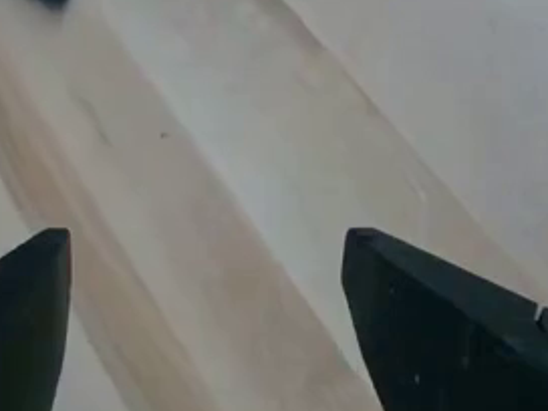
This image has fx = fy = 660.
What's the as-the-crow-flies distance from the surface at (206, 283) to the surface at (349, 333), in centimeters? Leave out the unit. 4.4
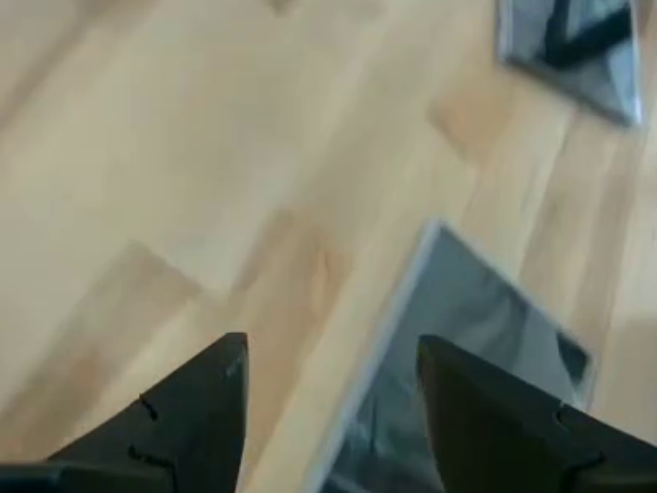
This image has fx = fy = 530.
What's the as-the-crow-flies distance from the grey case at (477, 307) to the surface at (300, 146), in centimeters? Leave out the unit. 13.4
